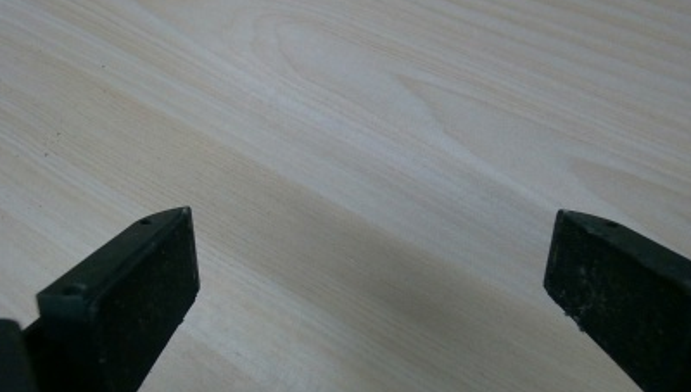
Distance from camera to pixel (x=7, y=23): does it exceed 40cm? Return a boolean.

false

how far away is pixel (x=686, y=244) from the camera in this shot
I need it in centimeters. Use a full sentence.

The z-distance from the camera to pixel (x=686, y=244) is 15.2cm.

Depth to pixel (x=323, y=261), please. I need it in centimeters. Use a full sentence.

The distance between the lens and pixel (x=323, y=261) is 16.2cm.

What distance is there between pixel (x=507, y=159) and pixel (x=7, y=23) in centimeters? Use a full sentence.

Measured point to point, pixel (x=507, y=159) and pixel (x=7, y=23) are 28.1cm apart.

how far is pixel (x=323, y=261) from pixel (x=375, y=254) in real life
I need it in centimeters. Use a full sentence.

The actual distance between pixel (x=375, y=254) and pixel (x=323, y=261) is close to 2.3cm.

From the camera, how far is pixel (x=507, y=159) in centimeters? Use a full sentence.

The distance from the camera to pixel (x=507, y=159) comes out to 16.7cm.

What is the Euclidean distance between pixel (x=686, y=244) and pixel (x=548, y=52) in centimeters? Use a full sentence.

The direct distance between pixel (x=686, y=244) and pixel (x=548, y=52) works out to 10.0cm.

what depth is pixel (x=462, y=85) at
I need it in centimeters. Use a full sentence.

The distance from the camera to pixel (x=462, y=85) comes out to 17.8cm.

